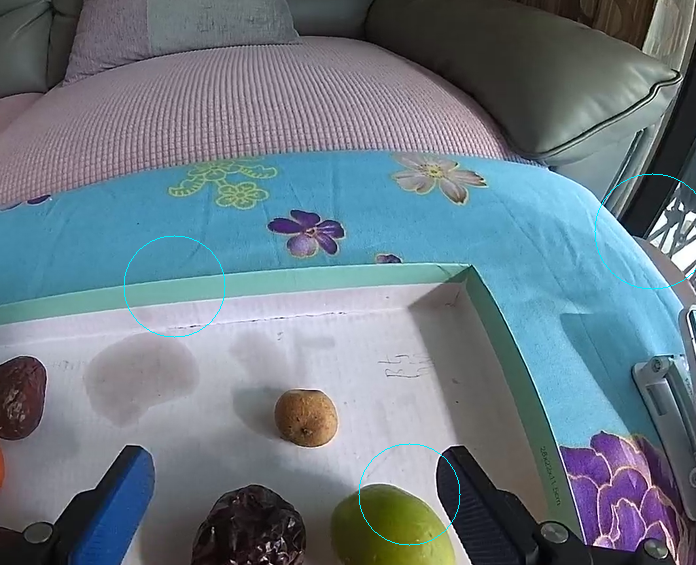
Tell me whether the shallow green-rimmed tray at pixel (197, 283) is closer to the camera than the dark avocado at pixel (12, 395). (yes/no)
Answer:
No
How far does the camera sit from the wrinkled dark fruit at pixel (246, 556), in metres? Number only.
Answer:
0.099
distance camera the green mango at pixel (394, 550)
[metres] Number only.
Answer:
0.102
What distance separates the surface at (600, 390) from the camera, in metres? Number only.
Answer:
0.192
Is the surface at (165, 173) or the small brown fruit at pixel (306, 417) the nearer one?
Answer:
small brown fruit at pixel (306, 417)
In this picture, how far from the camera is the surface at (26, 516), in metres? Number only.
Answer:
0.108
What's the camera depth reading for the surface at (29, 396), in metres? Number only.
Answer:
0.129
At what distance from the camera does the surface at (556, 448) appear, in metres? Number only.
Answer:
0.140
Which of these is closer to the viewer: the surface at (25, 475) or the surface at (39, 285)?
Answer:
surface at (25, 475)
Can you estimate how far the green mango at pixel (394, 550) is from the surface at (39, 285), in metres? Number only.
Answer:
0.249
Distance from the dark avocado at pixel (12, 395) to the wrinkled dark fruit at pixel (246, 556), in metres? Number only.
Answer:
0.122
